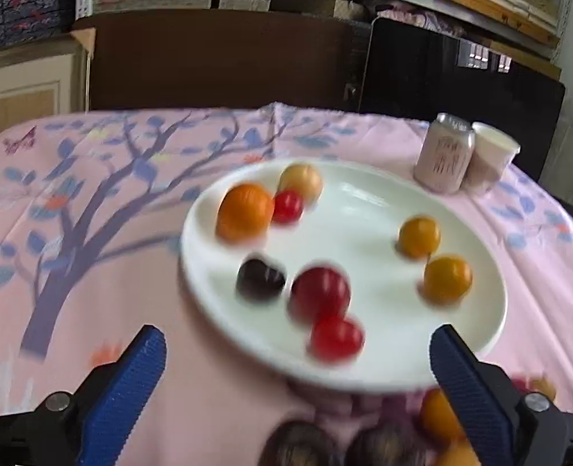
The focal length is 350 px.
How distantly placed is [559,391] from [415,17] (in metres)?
1.233

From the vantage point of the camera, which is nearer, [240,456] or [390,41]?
[240,456]

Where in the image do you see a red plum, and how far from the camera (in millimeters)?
[321,293], 211 millimeters

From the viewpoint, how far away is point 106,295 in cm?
22.7

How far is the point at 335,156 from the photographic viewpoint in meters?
0.446

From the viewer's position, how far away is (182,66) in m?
0.955

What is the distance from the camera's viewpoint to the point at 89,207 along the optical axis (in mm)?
301

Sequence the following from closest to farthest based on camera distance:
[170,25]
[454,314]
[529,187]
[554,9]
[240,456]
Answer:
[240,456] < [454,314] < [529,187] < [170,25] < [554,9]

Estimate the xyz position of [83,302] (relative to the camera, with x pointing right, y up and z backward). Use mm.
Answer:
(-145, -49, -218)

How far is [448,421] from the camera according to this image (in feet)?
0.519

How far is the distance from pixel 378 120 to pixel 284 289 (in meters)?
0.446

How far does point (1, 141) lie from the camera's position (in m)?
0.391

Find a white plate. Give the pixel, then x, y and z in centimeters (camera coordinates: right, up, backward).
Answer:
(359, 213), at (7.2, 1.9, -34.0)

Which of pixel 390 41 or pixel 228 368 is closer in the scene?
pixel 228 368

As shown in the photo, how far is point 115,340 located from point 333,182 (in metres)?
0.254

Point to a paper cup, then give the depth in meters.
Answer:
(493, 156), 0.385 meters

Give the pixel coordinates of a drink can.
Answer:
[445,159]

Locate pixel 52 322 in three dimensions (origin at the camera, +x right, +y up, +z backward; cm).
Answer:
(-16.4, -6.1, -19.9)

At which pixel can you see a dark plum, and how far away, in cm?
[261, 280], 22.6 cm

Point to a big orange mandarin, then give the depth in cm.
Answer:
[246, 212], 26.9 cm

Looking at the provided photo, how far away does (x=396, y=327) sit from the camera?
0.234 meters

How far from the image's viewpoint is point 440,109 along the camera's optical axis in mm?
1086

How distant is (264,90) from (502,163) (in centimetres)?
83.1
